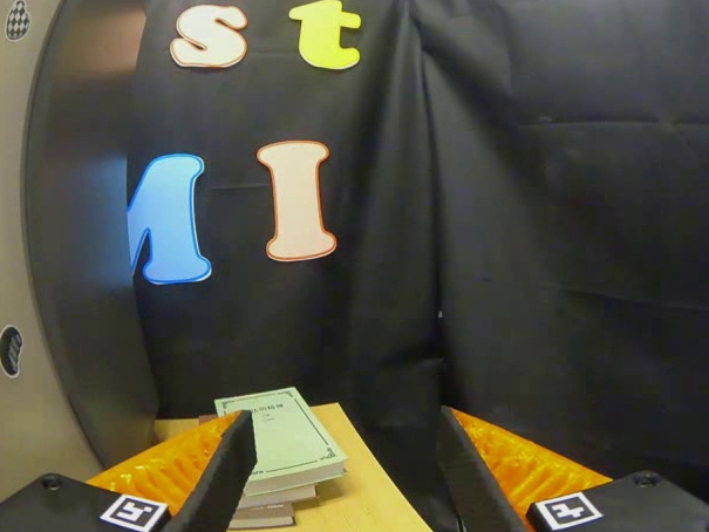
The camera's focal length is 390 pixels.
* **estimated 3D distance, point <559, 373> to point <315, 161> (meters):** 0.71
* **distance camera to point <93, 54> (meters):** 0.28
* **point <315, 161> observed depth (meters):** 0.80
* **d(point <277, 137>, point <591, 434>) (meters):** 0.96
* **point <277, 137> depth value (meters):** 0.77
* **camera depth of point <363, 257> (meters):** 0.86
